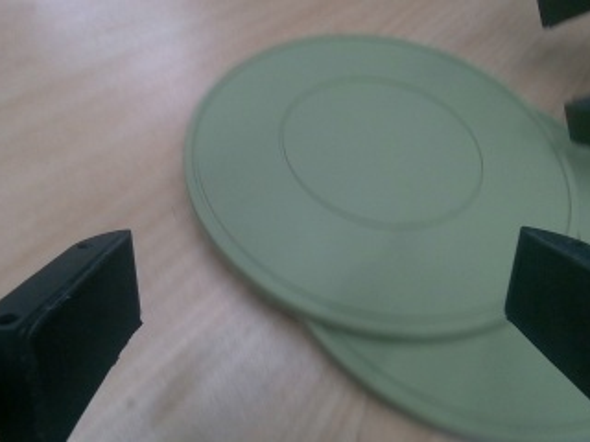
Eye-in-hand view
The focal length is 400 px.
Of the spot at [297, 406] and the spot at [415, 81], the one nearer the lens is the spot at [297, 406].
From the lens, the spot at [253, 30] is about 22.9 centimeters away.
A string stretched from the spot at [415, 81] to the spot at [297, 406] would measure 16.0 centimeters.
